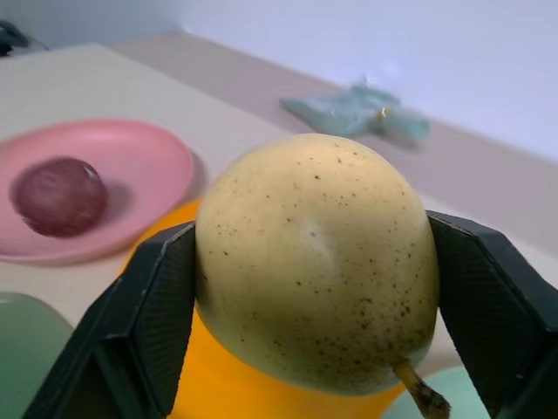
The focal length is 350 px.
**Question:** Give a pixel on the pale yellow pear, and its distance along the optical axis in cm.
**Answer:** x=313, y=261, 7.3 cm

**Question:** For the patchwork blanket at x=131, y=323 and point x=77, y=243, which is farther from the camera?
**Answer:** can't see any patchwork blanket

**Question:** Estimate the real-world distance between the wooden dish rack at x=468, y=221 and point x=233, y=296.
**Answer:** can't see any wooden dish rack

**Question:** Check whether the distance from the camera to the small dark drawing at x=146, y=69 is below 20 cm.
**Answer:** not in this picture

